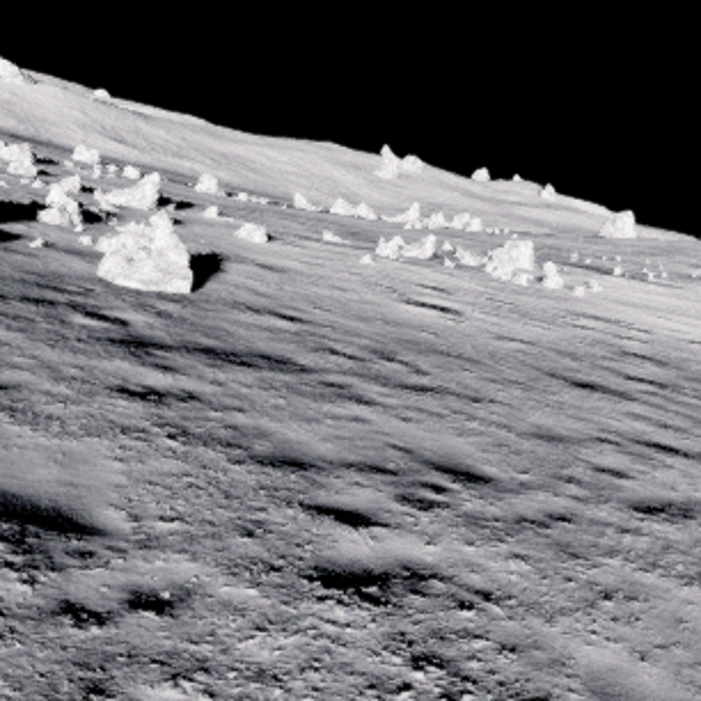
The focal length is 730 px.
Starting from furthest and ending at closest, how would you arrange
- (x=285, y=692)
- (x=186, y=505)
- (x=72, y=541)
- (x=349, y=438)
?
(x=349, y=438) → (x=186, y=505) → (x=72, y=541) → (x=285, y=692)

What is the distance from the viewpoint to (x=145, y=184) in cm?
2777

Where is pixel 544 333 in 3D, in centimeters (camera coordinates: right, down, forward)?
(496, -43, 1798)

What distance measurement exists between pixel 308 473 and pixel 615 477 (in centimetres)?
398

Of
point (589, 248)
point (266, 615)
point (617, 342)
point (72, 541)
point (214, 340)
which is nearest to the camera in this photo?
point (266, 615)

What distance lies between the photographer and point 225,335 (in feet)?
39.7

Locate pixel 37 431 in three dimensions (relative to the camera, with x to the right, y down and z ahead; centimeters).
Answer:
(-268, 70, 717)

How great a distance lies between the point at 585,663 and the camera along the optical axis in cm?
491

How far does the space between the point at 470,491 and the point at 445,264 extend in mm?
19633

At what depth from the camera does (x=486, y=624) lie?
520cm

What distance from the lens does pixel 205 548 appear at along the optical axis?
5.62 metres

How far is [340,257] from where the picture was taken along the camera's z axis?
24528 mm

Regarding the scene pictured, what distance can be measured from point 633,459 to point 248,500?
223 inches

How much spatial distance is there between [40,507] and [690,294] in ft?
98.0

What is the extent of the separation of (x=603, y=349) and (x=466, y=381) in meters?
6.84

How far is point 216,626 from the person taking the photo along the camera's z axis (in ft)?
15.6

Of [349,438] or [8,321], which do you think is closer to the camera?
[349,438]

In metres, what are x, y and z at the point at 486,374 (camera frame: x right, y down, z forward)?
(2.48, 0.43, 12.85)

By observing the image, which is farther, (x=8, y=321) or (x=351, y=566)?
(x=8, y=321)

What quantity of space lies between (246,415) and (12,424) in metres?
2.29

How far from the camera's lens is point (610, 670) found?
487 cm

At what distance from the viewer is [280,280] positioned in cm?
1834
